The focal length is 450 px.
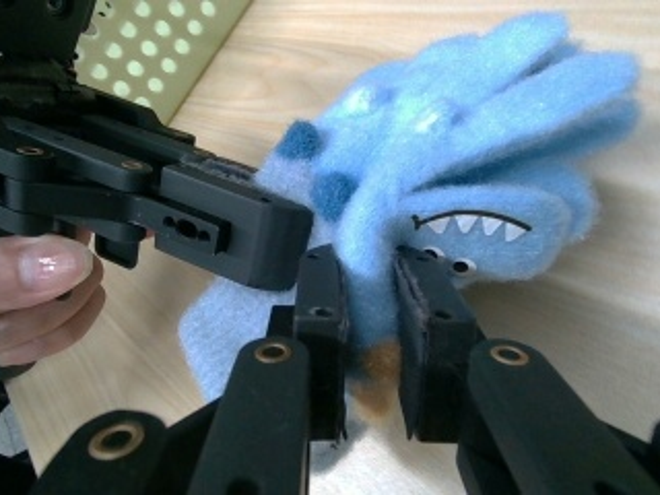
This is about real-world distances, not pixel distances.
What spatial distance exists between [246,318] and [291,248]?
0.020 m

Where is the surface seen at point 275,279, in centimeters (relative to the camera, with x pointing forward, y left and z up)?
(11.0, 1.3, -0.8)

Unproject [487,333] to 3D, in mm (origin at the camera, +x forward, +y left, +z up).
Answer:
(132, -46, -25)

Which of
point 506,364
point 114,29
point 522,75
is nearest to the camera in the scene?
point 506,364

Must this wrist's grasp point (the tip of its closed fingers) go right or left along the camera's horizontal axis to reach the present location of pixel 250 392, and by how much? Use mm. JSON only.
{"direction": "left", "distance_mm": 16}

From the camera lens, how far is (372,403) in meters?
0.086

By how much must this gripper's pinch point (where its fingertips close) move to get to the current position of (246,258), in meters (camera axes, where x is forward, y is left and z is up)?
(0.002, 0.027, 0.004)

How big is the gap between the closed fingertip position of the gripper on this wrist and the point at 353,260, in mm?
21

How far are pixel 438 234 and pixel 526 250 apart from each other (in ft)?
0.056

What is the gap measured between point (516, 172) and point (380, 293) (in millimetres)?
38

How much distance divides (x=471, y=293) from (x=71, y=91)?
0.485 feet

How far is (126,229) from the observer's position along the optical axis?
0.119m

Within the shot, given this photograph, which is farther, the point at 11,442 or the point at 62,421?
the point at 11,442

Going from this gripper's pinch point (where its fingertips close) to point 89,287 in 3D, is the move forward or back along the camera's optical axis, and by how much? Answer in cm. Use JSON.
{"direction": "forward", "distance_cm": 6.3}

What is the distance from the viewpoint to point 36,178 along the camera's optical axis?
103 mm

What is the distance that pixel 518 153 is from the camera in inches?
3.66

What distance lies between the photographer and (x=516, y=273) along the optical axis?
9.2 centimetres

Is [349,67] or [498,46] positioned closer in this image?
[498,46]

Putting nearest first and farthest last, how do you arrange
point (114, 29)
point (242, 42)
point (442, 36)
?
point (442, 36) → point (114, 29) → point (242, 42)

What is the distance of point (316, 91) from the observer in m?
0.225

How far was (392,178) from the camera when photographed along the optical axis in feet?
0.310

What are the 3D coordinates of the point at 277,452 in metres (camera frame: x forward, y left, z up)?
(0.047, 0.006, -0.022)

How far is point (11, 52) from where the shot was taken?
14.2 cm

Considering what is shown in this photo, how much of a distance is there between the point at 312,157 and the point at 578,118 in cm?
5.5

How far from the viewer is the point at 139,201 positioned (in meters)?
0.113

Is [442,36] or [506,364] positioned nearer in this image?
[506,364]

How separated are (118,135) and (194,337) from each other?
0.075m
